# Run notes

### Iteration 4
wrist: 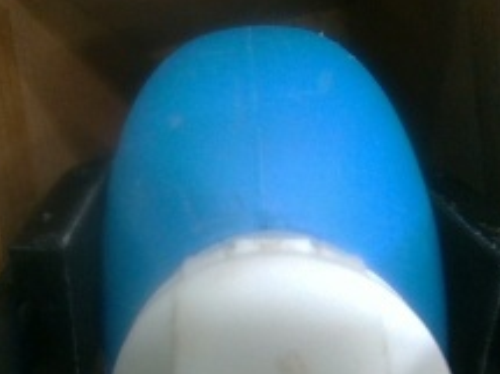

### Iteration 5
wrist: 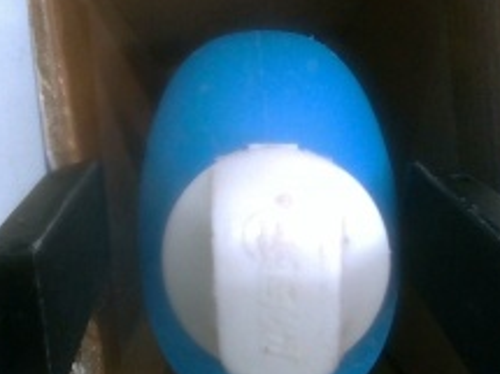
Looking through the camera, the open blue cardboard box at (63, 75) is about 0.104m away.
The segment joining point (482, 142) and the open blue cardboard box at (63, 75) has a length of 0.094m.
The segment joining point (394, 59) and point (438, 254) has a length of 0.093m.
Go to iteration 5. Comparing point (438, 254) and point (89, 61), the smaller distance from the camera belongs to point (438, 254).
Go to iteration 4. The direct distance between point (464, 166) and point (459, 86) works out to 0.018m.
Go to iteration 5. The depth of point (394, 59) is 0.167m.
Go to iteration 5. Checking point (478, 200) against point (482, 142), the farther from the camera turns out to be point (482, 142).
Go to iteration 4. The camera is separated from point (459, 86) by 0.112m.
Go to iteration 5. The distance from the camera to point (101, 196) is 0.092m.
